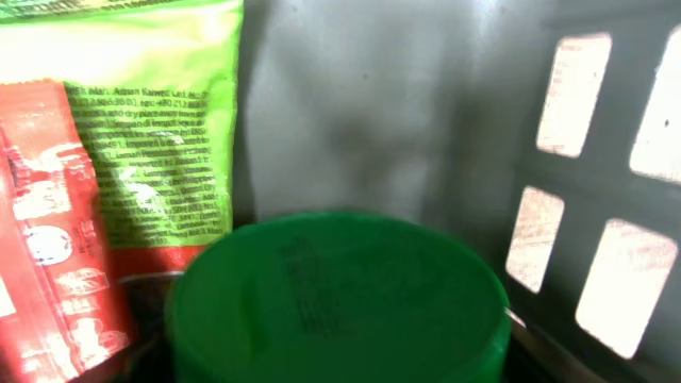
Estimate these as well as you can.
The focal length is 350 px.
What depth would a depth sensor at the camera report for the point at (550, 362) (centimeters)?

Around 6.0 centimeters

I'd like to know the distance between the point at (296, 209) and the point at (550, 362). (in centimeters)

Around 7.2 centimeters

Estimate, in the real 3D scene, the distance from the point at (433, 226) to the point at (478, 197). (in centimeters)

Around 1.7 centimeters

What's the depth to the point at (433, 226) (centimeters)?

Around 11.3 centimeters

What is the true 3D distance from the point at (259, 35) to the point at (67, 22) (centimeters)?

Around 3.9 centimeters

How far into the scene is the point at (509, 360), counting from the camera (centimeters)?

Around 6.7 centimeters

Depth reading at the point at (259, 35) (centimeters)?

Around 8.8 centimeters

